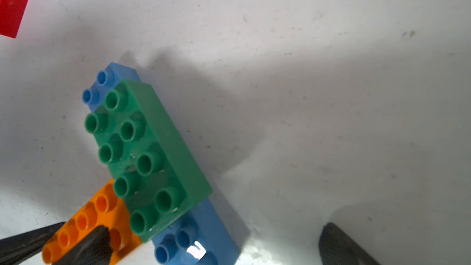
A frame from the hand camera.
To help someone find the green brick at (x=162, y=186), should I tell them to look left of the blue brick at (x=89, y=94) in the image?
No.
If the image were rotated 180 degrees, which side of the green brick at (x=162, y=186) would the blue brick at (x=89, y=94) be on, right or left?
Right.
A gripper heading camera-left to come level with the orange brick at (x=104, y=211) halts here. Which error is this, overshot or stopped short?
Stopped short.
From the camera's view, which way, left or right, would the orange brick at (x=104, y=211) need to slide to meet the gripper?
Right.
